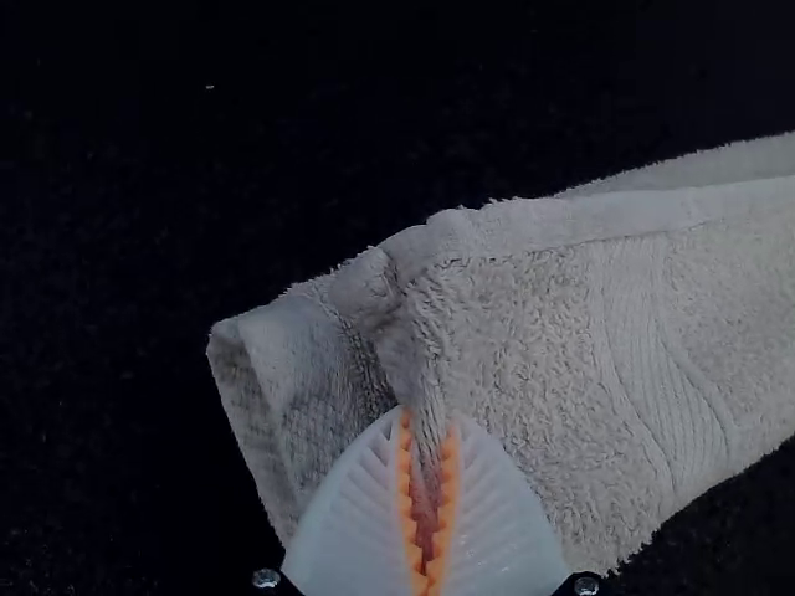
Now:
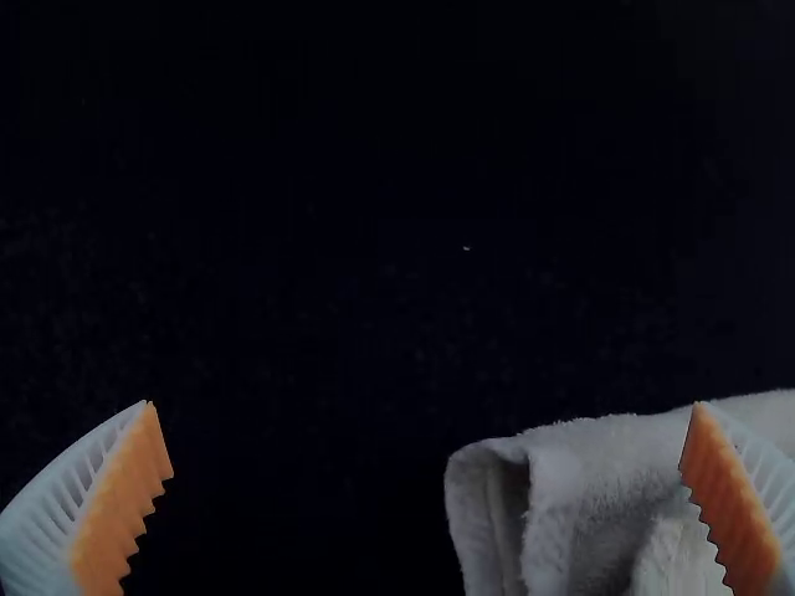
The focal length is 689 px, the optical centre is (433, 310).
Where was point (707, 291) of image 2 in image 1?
[567, 46]
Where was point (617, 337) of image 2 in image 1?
[438, 130]
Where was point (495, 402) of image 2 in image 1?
[268, 261]
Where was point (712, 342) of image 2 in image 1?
[586, 105]
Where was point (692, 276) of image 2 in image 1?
[541, 33]
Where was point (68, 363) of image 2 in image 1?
out of view
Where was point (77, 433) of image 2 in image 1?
out of view
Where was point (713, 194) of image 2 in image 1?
out of view
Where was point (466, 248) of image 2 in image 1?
[210, 88]
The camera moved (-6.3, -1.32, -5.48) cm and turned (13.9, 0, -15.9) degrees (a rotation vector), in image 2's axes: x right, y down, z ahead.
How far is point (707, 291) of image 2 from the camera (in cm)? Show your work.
Match in image 1: (567, 46)
Lens distortion: too large to triangulate
Depth: about 29.9 cm
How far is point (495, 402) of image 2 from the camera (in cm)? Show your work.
Match in image 1: (268, 261)
Lens distortion: small
With the camera's turn undone = (268, 261) rotated by (-13.9, 0, 15.9) degrees = (264, 383)
Disparity in x = 264 - 495 = -231 px
Pixels from centre = 264 - 433 = -169 px
Depth = (focal length * move right - pixels from centre * move ahead) / disparity = (689 * (-6.3) - (-169) * (-5.48)) / (-231) = (-4340.7 - 926.12) / (-231) = -5266.82 / (-231) = 22.8 cm
